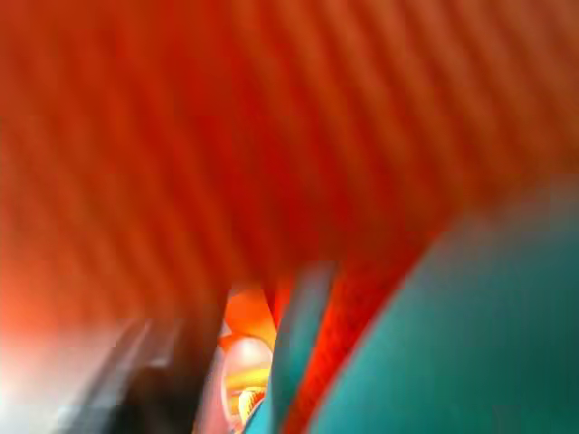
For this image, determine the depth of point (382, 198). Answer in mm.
~52 millimeters.
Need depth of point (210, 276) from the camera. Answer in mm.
~59 millimeters.
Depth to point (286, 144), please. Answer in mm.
~51 millimeters.
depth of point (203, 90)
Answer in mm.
~51 millimeters.
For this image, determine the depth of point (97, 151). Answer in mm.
~54 millimeters.
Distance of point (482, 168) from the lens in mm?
~50 millimeters.
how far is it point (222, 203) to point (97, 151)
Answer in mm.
~21 millimeters.
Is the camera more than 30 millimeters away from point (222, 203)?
Yep.
